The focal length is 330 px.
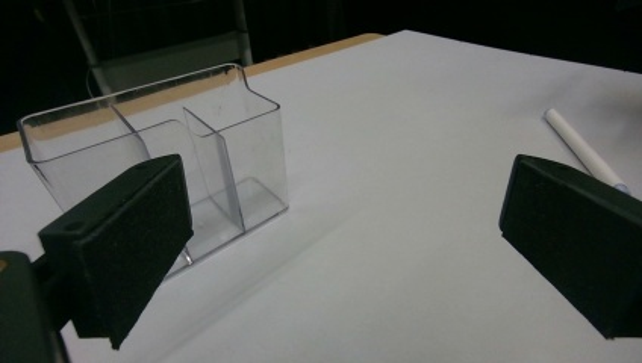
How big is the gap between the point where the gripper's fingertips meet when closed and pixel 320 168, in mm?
199

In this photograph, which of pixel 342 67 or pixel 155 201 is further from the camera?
pixel 342 67

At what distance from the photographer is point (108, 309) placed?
0.202 feet

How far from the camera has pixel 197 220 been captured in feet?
0.676

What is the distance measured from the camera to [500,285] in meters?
0.203

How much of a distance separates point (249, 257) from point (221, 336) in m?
0.056

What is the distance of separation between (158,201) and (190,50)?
1865 mm

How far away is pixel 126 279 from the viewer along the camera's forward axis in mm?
66

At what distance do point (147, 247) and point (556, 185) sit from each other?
92 millimetres

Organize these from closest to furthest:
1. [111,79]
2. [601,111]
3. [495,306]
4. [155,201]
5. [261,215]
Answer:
1. [155,201]
2. [495,306]
3. [261,215]
4. [601,111]
5. [111,79]

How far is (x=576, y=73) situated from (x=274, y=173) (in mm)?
493

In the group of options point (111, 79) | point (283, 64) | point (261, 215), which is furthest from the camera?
point (111, 79)

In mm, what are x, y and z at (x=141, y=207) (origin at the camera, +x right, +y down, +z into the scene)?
(-39, 6, 71)

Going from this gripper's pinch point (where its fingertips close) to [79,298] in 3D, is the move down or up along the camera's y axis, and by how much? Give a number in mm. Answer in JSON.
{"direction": "down", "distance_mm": 19}

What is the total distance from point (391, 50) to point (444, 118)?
27.5cm

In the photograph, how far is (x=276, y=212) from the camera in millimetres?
256

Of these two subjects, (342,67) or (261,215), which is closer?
(261,215)

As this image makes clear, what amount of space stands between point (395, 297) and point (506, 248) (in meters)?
0.090

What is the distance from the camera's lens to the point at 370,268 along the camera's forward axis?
0.217 metres

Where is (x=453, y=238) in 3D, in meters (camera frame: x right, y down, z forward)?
(0.095, 0.040, 0.235)

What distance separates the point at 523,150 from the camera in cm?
32.2

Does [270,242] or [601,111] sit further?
[601,111]

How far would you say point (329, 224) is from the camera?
0.250 meters

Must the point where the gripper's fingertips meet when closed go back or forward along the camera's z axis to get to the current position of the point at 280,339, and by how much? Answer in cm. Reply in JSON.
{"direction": "forward", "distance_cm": 6.9}

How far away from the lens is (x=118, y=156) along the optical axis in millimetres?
157

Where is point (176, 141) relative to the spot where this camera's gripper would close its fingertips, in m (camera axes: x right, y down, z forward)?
(-0.086, -0.023, 0.061)

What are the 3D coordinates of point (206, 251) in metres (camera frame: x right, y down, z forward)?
(-0.079, 0.048, 0.226)
